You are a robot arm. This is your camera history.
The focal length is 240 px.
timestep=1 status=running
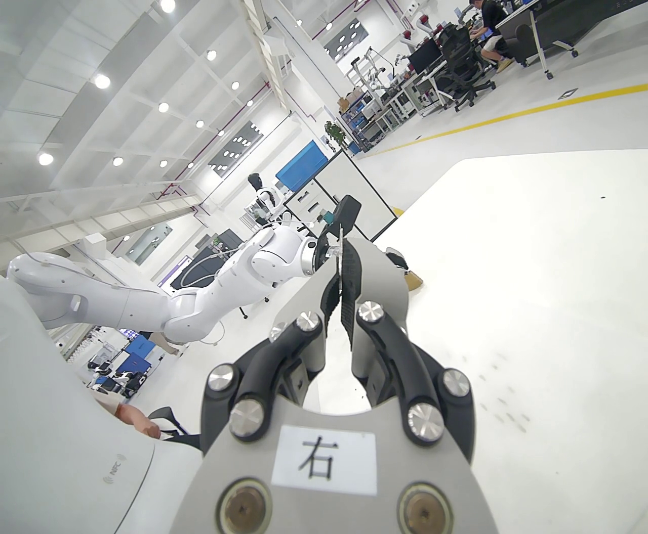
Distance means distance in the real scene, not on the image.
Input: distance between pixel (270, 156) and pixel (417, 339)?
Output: About 271.9 in.
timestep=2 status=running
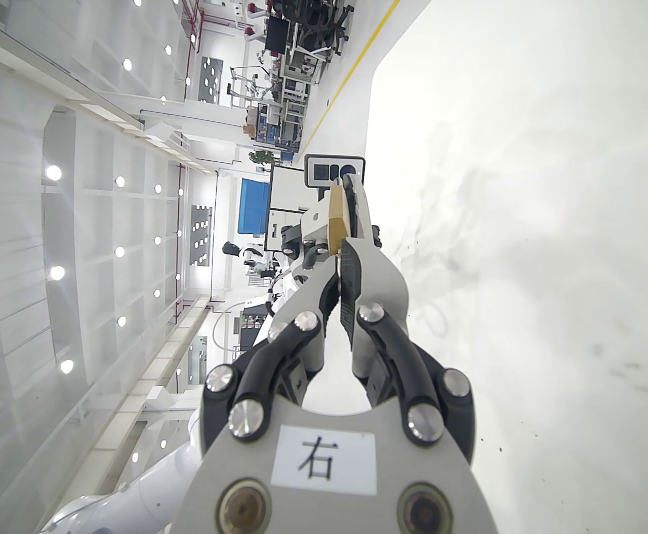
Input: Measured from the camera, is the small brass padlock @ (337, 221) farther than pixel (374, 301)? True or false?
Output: true
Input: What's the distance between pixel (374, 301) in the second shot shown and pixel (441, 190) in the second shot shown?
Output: About 9.8 in.
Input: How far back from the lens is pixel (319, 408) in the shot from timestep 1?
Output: Close to 16.0 in.
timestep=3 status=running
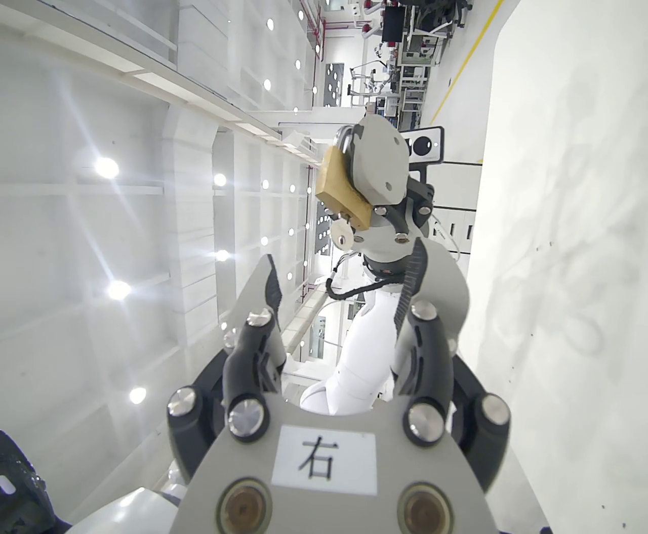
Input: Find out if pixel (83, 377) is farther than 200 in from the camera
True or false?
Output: false
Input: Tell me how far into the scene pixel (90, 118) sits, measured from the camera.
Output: Estimated at 98.2 in.
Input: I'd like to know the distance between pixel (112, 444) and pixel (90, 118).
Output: The distance is about 167.8 in.
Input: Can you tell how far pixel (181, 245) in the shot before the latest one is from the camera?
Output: About 231.2 in.
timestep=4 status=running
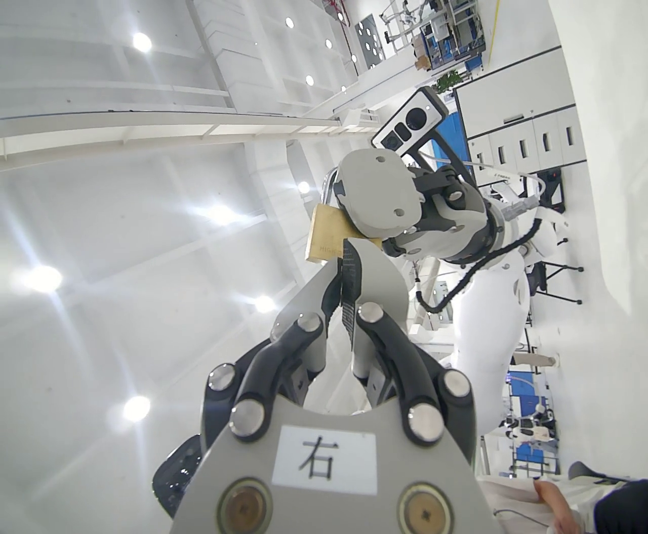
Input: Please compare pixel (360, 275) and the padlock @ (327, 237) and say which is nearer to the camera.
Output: Looks like pixel (360, 275).
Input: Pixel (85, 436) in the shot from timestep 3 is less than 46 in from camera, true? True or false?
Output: false
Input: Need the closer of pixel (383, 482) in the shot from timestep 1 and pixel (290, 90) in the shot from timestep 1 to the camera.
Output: Pixel (383, 482) in the shot from timestep 1 is closer.
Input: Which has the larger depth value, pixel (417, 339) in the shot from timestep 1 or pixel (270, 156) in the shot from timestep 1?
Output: It's pixel (270, 156) in the shot from timestep 1.
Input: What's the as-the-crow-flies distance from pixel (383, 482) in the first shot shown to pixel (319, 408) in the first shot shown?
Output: 16.2 in or so.
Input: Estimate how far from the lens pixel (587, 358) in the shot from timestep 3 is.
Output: Roughly 8.1 in.
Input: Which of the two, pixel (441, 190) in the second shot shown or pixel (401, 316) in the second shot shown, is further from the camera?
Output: Looks like pixel (441, 190) in the second shot shown.
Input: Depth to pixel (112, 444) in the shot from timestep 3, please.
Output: Looks like 119.3 in.
